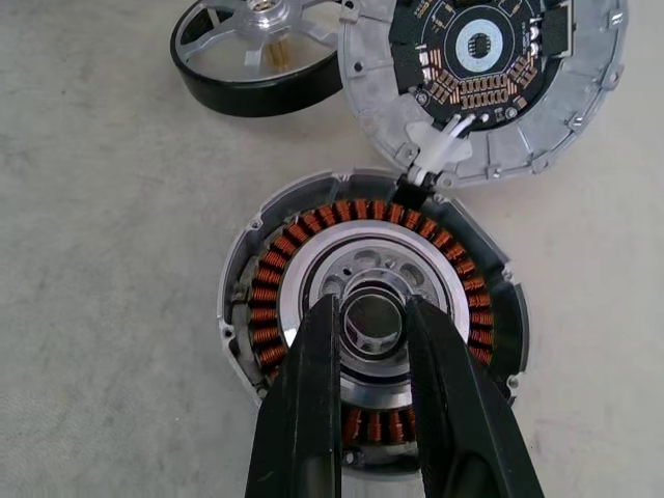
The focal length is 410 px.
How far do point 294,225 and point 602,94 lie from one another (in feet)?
0.366

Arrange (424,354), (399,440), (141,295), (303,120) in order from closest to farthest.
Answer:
(424,354), (399,440), (141,295), (303,120)

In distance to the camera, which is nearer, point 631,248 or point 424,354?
point 424,354

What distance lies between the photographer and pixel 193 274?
14.4 cm

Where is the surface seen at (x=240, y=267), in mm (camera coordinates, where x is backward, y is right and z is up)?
(-129, -27, -6)

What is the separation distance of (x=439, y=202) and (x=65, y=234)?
0.427 feet

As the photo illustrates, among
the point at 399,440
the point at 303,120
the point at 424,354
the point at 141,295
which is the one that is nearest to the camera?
the point at 424,354

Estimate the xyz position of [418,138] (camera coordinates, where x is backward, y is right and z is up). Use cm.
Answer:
(-13.4, 3.0, 3.6)

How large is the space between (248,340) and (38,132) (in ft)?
0.399

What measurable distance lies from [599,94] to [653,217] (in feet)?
0.273

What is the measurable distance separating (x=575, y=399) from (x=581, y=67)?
115 mm

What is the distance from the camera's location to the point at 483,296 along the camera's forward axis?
130 mm

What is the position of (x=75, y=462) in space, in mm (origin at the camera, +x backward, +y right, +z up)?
(-116, -72, -61)

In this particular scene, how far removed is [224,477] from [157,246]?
7.9 cm

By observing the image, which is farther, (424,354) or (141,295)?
(141,295)

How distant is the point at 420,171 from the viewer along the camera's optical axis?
0.137 meters

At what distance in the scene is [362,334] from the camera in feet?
0.384

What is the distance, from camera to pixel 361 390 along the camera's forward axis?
0.363 feet

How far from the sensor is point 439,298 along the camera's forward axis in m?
0.125

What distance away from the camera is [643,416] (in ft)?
0.482

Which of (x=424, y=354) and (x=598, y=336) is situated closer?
(x=424, y=354)

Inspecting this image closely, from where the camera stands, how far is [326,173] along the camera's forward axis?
0.137 metres

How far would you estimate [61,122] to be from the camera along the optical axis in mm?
161
